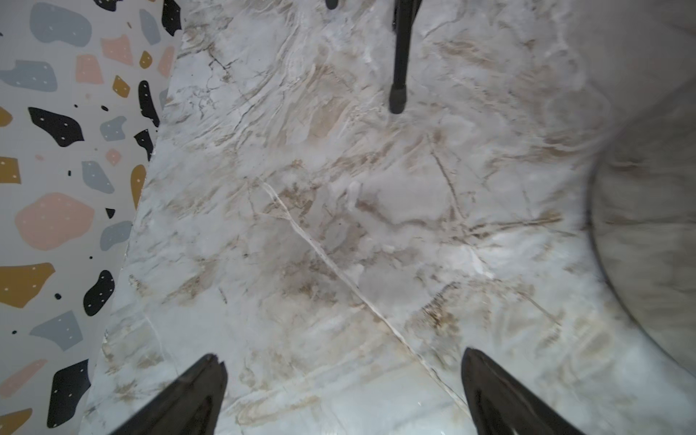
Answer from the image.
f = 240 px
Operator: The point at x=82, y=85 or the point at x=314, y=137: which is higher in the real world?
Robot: the point at x=82, y=85
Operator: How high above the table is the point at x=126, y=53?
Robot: 0.015 meters
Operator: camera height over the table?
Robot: 0.228 meters
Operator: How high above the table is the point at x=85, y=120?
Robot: 0.030 meters
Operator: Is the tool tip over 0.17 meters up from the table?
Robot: no
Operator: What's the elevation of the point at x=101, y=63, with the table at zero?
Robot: 0.033 meters
